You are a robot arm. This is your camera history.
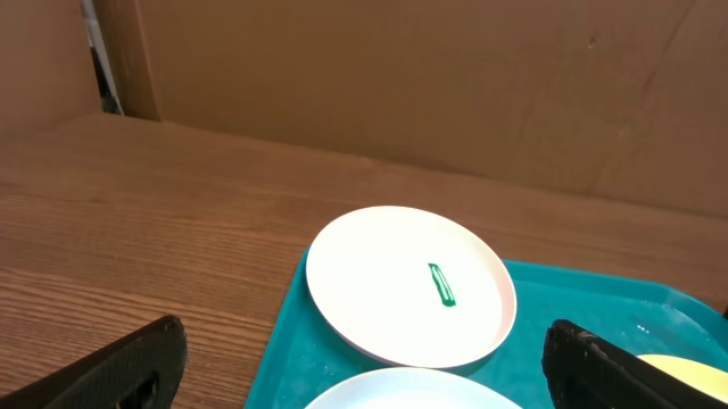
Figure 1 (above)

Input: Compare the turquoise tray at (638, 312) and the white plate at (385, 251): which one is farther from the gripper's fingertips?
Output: The turquoise tray.
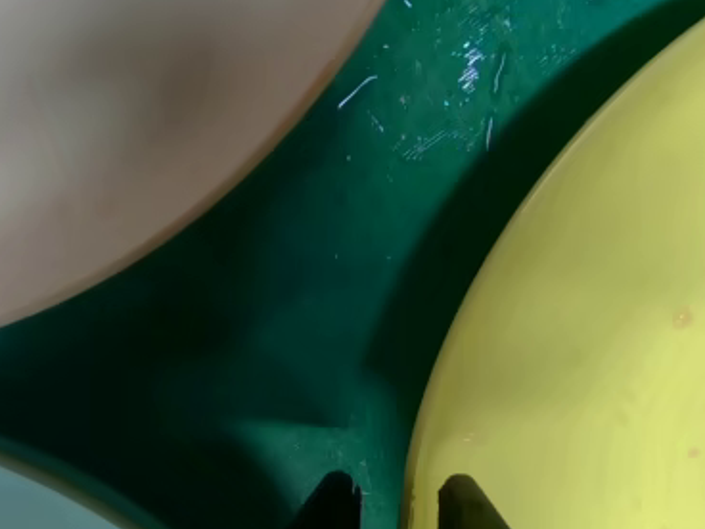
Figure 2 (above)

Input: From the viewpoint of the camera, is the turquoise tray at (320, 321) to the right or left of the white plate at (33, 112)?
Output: Right.
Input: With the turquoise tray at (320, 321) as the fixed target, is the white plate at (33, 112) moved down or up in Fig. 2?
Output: Down.
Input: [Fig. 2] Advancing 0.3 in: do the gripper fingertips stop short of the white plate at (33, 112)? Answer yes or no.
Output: Yes.
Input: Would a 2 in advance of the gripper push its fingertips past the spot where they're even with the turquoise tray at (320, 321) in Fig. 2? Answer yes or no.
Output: Yes.
